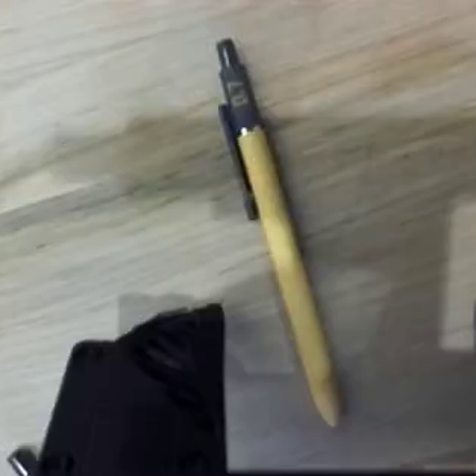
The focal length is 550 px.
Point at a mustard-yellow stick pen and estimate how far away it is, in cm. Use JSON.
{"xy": [279, 249], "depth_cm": 20.1}
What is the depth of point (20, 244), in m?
0.216
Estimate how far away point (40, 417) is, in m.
0.222
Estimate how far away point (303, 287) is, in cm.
20.3
